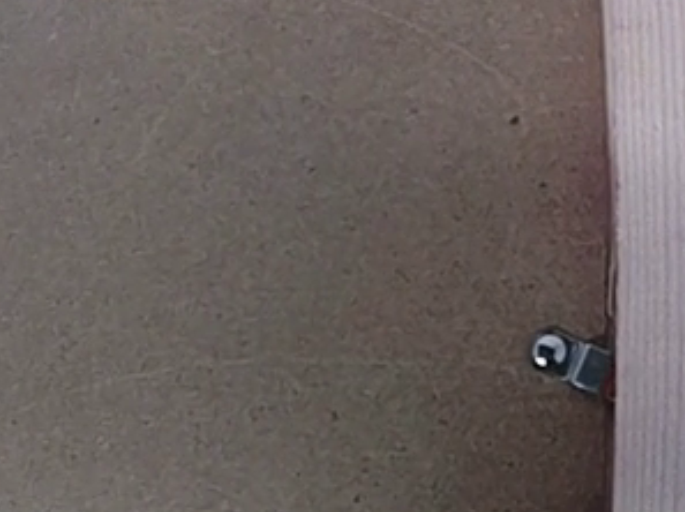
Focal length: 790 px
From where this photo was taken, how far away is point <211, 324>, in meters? approximately 0.165 m
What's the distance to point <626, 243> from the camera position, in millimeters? approximately 130 mm
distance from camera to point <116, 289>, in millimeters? approximately 176 mm
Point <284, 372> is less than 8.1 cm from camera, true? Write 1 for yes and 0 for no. 0
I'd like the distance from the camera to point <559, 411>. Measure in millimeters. approximately 136 mm
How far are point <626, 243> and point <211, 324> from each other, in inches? approximately 3.4 in
